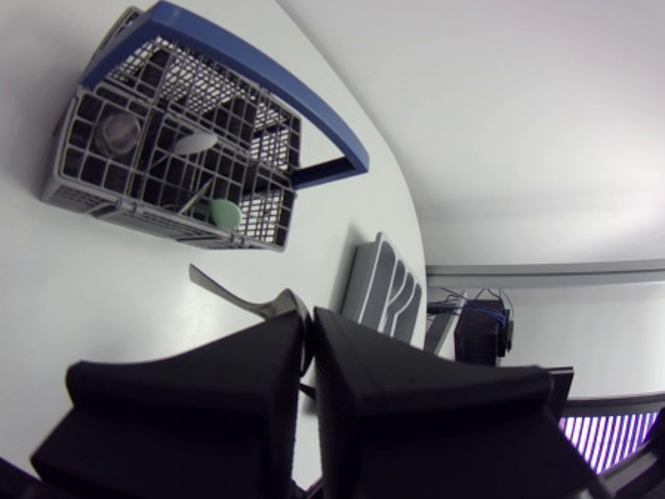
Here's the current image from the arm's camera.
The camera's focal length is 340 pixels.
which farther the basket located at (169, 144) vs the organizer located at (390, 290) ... The organizer.
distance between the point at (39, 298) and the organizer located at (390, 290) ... 23.4 inches.
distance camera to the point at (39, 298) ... 8.3 inches.
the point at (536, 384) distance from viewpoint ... 1.6 inches.
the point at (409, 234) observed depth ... 36.2 inches.
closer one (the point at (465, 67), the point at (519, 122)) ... The point at (465, 67).
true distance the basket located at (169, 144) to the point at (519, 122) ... 28.8 inches.
